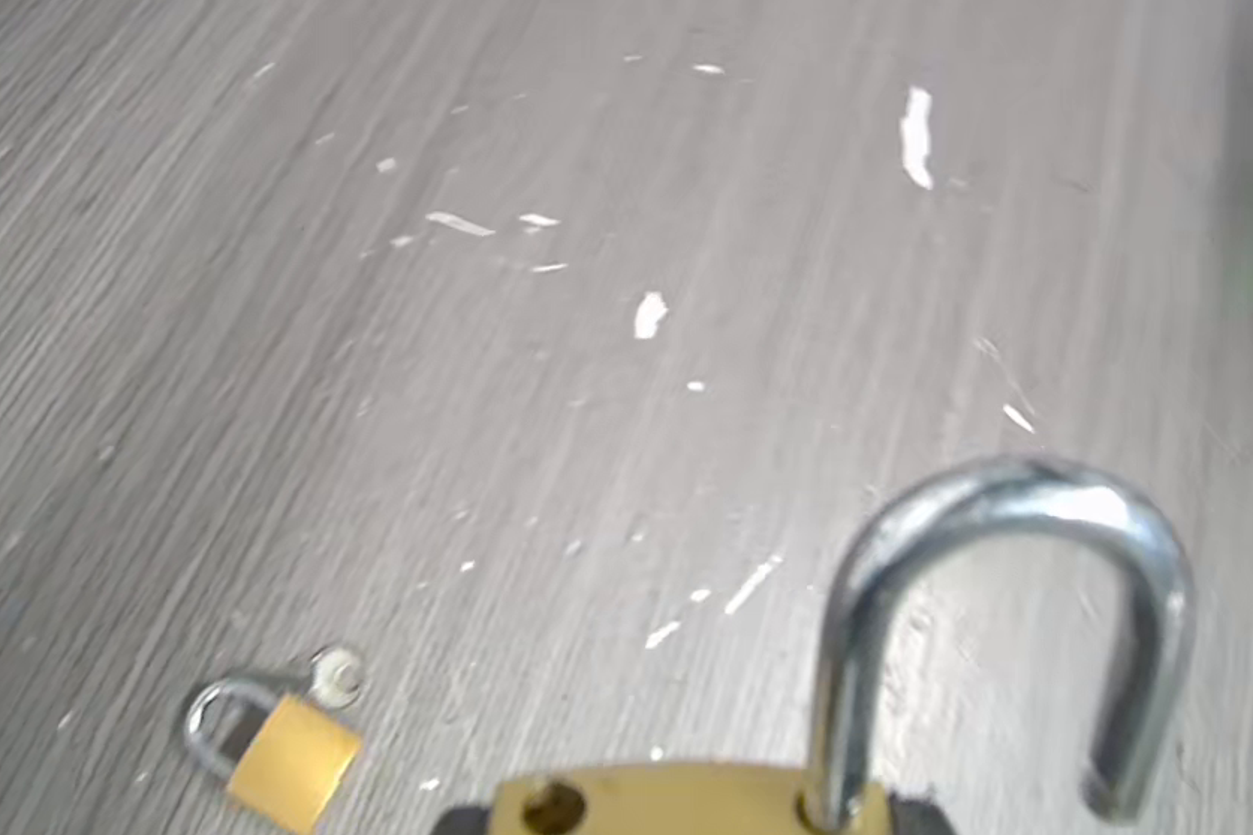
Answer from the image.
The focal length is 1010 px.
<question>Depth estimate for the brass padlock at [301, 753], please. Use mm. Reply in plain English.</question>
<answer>It's 213 mm away.</answer>
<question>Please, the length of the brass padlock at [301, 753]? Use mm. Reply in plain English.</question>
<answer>Estimated 38 mm.</answer>
